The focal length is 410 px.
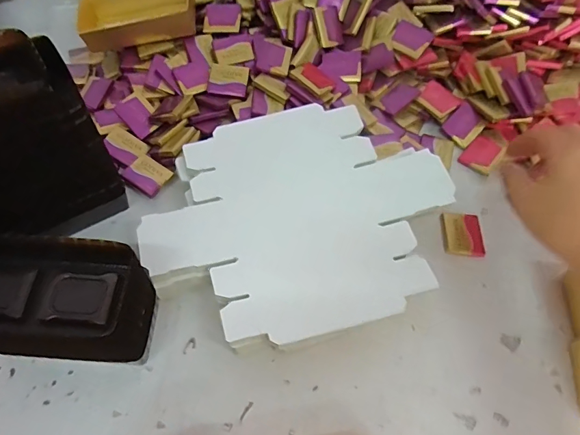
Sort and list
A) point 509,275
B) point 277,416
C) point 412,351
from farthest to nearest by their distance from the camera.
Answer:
point 509,275
point 412,351
point 277,416

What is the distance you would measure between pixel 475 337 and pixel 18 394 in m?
0.34

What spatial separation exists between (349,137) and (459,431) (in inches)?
9.28

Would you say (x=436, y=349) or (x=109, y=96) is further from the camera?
(x=109, y=96)

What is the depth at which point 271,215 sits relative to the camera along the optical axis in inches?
12.85

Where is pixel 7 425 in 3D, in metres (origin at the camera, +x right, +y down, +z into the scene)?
(-0.193, 0.142, 0.264)

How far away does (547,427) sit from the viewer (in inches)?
11.64

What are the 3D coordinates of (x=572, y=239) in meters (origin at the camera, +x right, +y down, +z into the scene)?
(0.180, 0.014, 0.277)

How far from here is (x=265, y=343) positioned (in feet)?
1.00

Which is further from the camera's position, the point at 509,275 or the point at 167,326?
the point at 509,275

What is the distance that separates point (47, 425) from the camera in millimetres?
266

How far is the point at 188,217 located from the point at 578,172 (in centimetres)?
27.4

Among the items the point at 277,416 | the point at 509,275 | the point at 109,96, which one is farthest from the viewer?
the point at 109,96

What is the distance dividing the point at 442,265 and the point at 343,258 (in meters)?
0.10

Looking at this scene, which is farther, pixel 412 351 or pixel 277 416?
pixel 412 351

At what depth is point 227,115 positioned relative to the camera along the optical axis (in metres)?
0.40

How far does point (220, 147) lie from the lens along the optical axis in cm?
34.8

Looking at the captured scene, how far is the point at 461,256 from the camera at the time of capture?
1.177 ft

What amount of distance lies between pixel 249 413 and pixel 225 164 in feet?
0.63

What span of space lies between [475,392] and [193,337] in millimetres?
208

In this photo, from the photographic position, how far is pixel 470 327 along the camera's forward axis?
1.077 feet

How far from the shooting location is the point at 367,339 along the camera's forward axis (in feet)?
1.04

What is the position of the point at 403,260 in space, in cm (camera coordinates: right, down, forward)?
(8.4, 3.2, 31.3)
